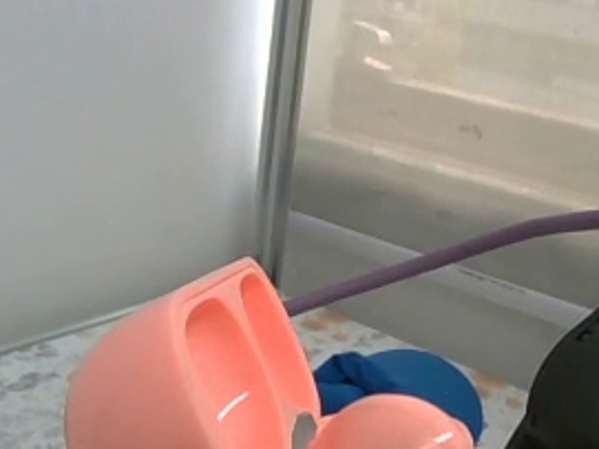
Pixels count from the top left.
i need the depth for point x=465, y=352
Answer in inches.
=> Looks like 39 inches.
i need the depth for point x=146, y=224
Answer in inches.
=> Looks like 38 inches.
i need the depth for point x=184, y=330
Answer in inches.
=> Looks like 3 inches.
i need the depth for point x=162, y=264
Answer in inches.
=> Looks like 39 inches.
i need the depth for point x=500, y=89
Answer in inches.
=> Looks like 36 inches.
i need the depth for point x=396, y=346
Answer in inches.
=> Looks like 36 inches.
